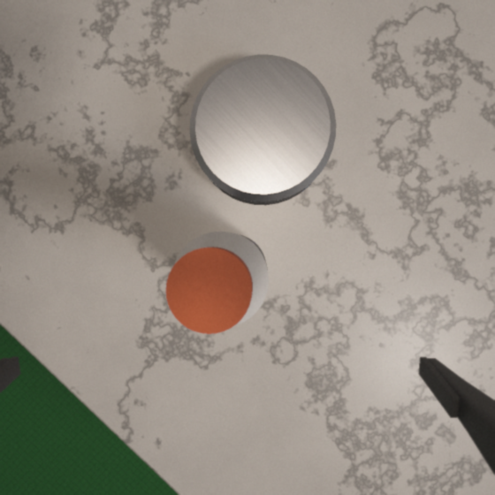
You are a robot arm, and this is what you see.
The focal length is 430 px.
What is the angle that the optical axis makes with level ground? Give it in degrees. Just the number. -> 88
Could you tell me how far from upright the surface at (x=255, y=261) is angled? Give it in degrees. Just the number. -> 17
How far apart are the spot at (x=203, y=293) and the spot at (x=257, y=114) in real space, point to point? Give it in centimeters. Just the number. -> 13.5
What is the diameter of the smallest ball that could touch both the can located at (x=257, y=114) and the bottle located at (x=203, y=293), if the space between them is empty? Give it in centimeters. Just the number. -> 2.0
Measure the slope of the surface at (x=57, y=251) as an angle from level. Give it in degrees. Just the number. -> 0
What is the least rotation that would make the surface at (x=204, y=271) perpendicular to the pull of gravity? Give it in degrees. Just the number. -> 0
